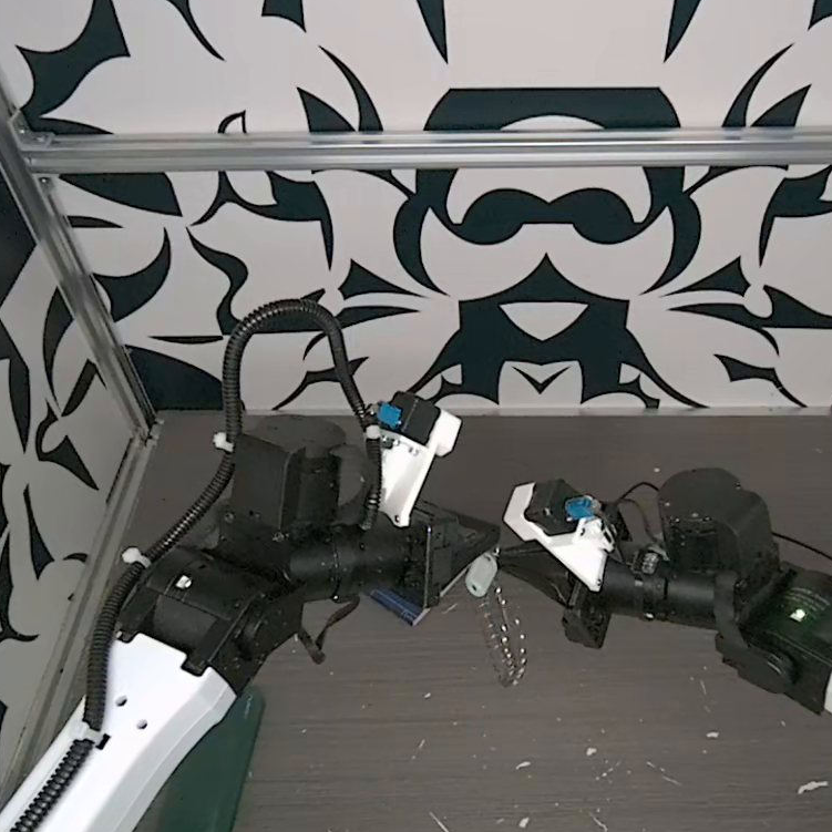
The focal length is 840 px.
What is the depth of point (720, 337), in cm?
117.6
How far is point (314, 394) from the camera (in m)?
1.237
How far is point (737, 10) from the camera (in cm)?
85.0
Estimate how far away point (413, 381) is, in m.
1.233
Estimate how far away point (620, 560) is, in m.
0.622
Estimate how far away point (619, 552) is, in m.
0.628
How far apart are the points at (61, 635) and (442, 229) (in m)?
0.698
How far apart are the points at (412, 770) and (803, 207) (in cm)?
80.4
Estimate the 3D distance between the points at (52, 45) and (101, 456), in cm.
48.7
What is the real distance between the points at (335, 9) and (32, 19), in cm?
30.7
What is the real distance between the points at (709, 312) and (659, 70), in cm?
34.6
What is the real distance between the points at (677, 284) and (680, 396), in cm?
20.2
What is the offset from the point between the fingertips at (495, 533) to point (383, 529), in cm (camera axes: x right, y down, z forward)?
-7.8, -0.7, -8.9
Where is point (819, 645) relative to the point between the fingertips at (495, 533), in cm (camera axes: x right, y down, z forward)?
20.5, 6.4, -15.4
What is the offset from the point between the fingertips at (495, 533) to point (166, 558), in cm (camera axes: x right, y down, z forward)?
-19.2, 0.8, -18.5
